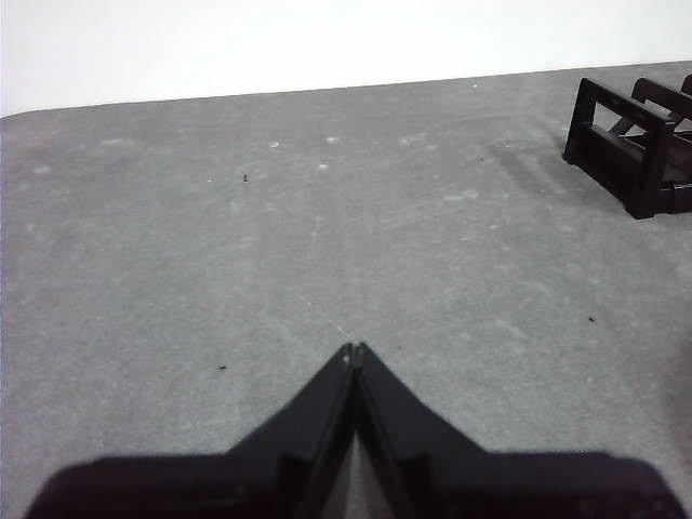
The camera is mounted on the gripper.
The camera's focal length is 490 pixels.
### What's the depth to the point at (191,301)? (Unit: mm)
About 320 mm

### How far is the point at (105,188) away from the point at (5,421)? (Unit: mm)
About 261 mm

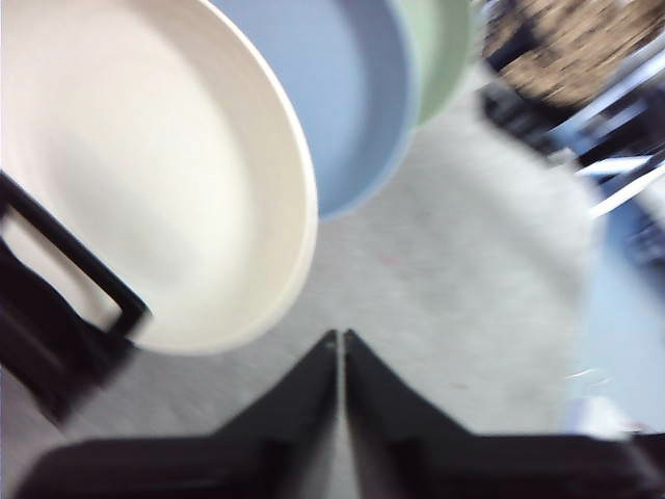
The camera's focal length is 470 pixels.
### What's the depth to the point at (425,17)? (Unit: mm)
About 426 mm

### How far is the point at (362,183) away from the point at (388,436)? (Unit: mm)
About 260 mm

